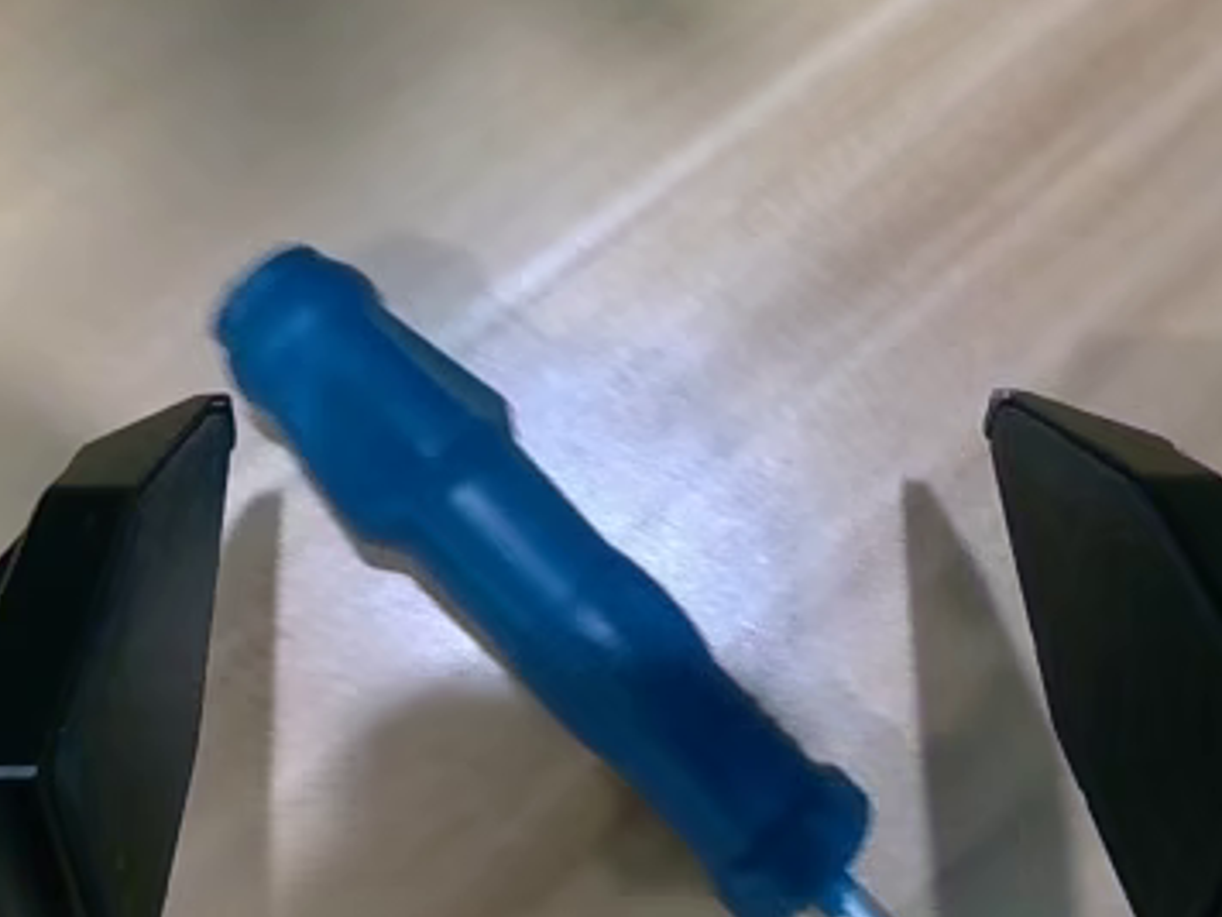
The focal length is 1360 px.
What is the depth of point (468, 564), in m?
0.148
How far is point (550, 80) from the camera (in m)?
0.176
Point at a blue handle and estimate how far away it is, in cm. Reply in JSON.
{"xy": [406, 437], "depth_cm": 14.9}
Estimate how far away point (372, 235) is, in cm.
17.0
